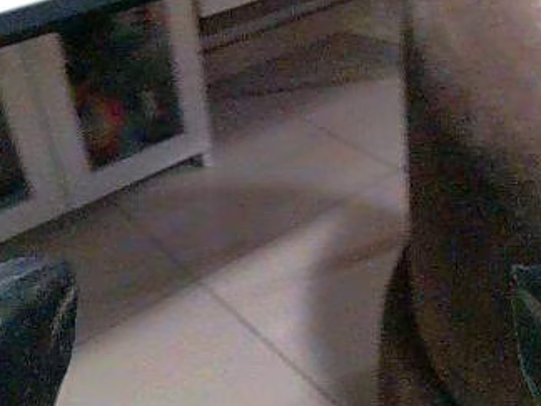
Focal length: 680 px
Tell me how far into the scene the spot at column 418, row 69 sits, measured from the camera. Report lengths in inches. Reply in plain English. Answer: Seen from the camera, the spot at column 418, row 69 lies at a depth of 19.5 in.
Could you work out the distance between the spot at column 306, row 331 and the spot at column 418, row 69 in inches? Reply in plain English. Answer: The spot at column 306, row 331 and the spot at column 418, row 69 are 25.7 in apart.
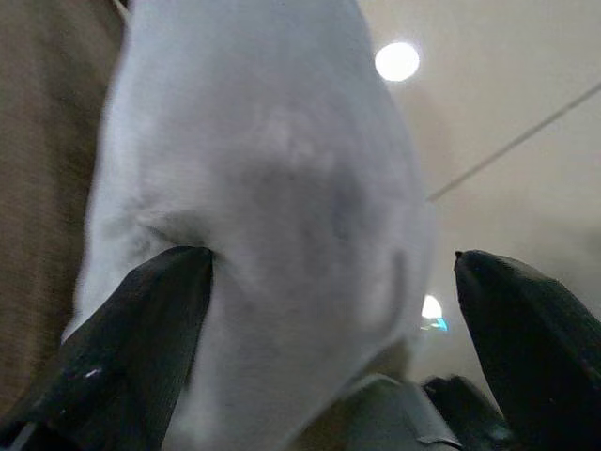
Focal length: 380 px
Tell me how far into the scene the spot at column 485, row 214 sits, measured from the camera. Report lengths in inches. Reply in plain English. Answer: Seen from the camera, the spot at column 485, row 214 lies at a depth of 17.7 in.
Could you work out the distance between the spot at column 485, row 214 and the spot at column 351, row 149 in inches? Reply in plain English. Answer: The spot at column 485, row 214 and the spot at column 351, row 149 are 15.5 in apart.
